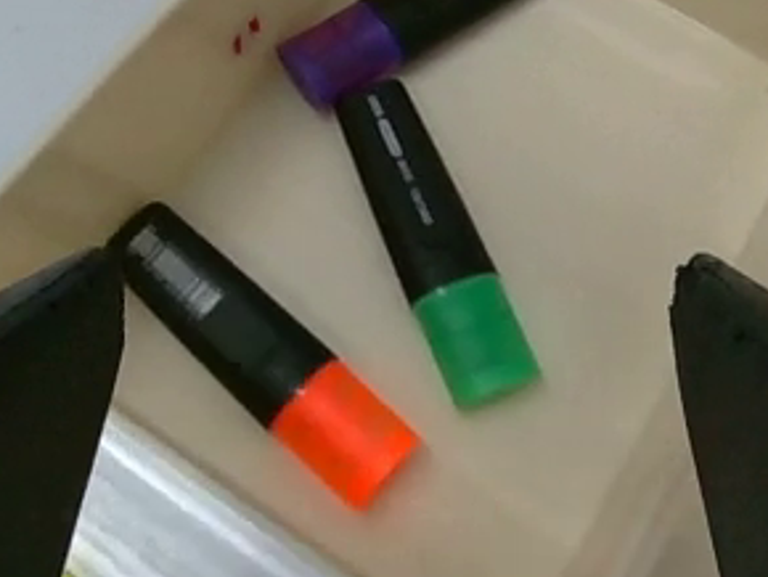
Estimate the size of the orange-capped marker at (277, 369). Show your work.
Physical size ≈ 10.4 cm
Opposite edges: (125, 223), (391, 478)
Size in the image = √((391 − 125)² + (478 − 223)²) = 368 px
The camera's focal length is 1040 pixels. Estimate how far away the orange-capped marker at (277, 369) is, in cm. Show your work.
Depth = focal length × physical size / size in the image = 1040 × 10.4 / 368 = 29.4 cm
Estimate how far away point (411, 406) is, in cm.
29.4
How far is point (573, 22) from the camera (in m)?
0.36
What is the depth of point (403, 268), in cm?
30.1
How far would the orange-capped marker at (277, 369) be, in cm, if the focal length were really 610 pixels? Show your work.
Depth = focal length × physical size / size in the image = 610 × 10.4 / 368 = 17.2 cm
